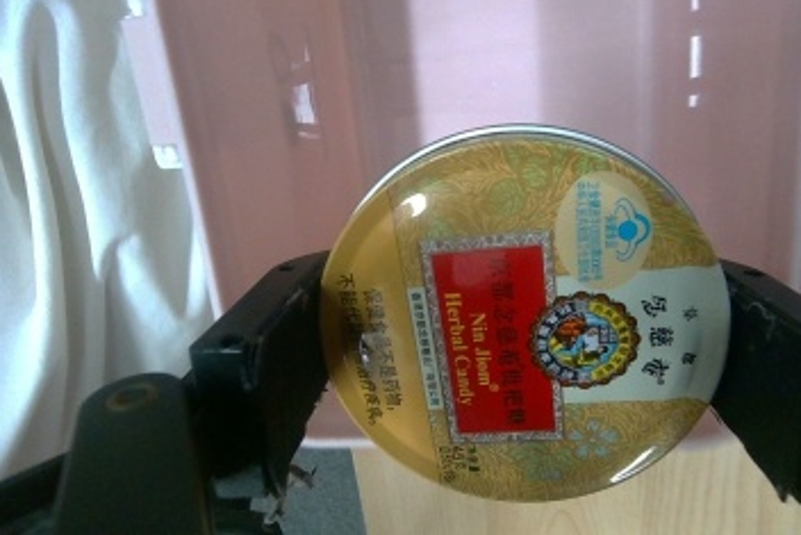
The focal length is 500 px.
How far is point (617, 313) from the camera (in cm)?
7.9
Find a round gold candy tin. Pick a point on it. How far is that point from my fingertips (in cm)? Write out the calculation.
Where the fingertips would meet: pixel (500, 290), depth ≈ 11.2 cm
Round gold candy tin: pixel (526, 303), depth ≈ 8.0 cm
Ahead = object depth − fingertip depth = 8.0 − 11.2 = -3.2 cm
Right of the fingertips ≈ 0.2 cm
Down from the fingertips ≈ 0.0 cm
Total distance = √(ahead² + right² + down²) = √((-3.2)² + 0.2² + 0.0²) = 3.2 cm
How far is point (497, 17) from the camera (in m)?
0.227
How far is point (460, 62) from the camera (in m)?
0.235
